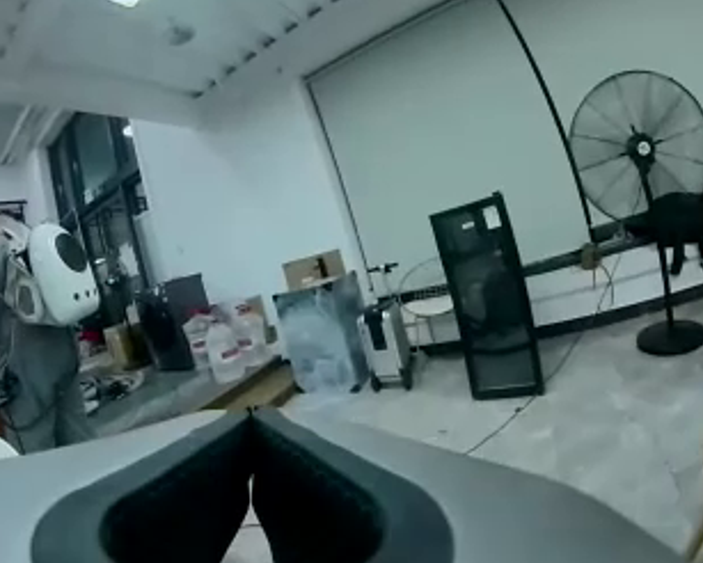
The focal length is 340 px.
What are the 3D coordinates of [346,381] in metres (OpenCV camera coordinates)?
(-0.018, 0.728, 2.546)

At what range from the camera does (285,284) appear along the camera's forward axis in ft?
10.557

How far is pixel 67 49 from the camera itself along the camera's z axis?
1.545 meters

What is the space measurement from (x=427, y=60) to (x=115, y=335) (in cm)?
455.4

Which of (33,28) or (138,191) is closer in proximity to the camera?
(33,28)

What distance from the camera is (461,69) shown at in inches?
98.20

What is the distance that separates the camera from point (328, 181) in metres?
2.877

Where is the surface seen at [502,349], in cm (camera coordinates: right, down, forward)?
(82.0, 36.6, 189.3)

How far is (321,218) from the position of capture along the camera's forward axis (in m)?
2.962

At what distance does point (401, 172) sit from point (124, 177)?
156.71 inches

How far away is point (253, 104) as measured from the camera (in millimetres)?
2934

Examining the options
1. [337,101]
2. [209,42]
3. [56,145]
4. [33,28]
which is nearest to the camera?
[33,28]

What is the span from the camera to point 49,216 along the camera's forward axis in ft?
16.646

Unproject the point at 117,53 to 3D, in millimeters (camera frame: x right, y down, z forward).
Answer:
(-1710, -1770, 1879)

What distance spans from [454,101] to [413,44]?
23.92 inches

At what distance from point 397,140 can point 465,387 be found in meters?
1.947

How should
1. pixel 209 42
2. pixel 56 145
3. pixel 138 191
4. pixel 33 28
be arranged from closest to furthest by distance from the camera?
pixel 33 28
pixel 209 42
pixel 138 191
pixel 56 145

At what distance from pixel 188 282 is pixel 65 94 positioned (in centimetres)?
201.6

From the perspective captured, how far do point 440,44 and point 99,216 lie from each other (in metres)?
5.556

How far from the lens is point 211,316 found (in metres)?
2.880

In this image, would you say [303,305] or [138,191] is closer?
[303,305]

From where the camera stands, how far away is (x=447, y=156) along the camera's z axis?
2.705 metres

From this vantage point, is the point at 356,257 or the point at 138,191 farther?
the point at 138,191
